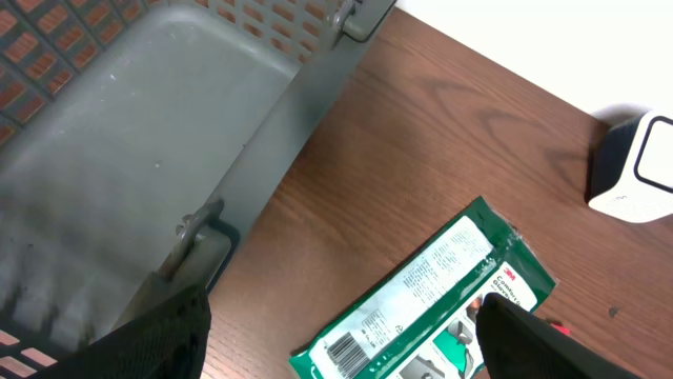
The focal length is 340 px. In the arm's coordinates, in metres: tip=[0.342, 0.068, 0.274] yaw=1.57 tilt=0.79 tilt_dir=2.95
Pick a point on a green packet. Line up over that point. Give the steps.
Green packet: pixel (403, 336)
Going straight down, the gripper lands at: (284, 303)
Error right in the image ≈ 0.124 m
Error up in the image ≈ -0.031 m
Image right, in the arm's axes = (cos(yaw), sin(yaw)) = (cos(1.57), sin(1.57)) = (0.001, 1.000)
Image up, in the arm's axes = (-sin(yaw), cos(yaw)) = (-1.000, 0.001)
Move = error right × image right + error up × image up = 0.124 × (0.001, 1.000) + (-0.031) × (-1.000, 0.001) = (0.031, 0.124) m
Goal = tip + move = (0.342, 0.068) + (0.031, 0.124) = (0.373, 0.192) m
Length of the move = √(0.031² + 0.124²) = 0.128 m
Lined up to begin with (within 0.02 m)? 0.128 ≥ 0.02, so no
